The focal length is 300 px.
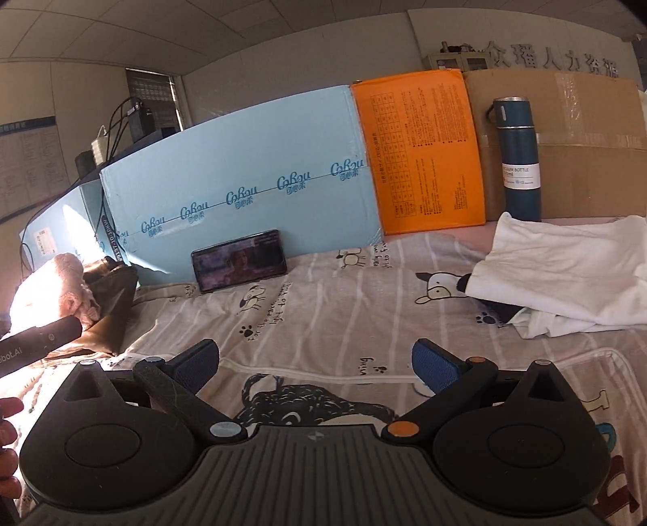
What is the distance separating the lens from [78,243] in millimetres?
533

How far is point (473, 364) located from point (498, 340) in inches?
6.71

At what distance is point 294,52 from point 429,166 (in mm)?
4044

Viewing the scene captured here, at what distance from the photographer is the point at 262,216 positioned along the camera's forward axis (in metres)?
0.485

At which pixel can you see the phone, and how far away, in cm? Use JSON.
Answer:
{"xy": [239, 260], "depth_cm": 49.4}

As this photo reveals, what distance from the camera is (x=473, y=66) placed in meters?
2.704

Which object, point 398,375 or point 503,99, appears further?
point 503,99

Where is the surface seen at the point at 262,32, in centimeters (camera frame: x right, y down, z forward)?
(-65.4, -306.3, 298.5)

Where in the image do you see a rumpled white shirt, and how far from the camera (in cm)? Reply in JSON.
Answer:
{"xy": [566, 275], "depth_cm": 24.1}

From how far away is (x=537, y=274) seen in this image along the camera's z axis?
24.8cm

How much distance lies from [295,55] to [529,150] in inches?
162.85

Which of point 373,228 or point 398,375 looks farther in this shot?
point 373,228

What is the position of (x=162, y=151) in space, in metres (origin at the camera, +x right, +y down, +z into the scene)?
(-0.253, -0.198, 0.439)

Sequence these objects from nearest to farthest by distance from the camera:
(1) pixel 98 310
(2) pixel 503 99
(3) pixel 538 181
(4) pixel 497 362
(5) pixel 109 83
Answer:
(4) pixel 497 362, (2) pixel 503 99, (3) pixel 538 181, (1) pixel 98 310, (5) pixel 109 83

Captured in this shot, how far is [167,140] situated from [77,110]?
112.50 inches

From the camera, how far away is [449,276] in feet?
1.044

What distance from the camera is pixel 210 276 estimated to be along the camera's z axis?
1.638 feet

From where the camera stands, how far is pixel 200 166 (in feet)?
1.482

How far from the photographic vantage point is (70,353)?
1.113 feet
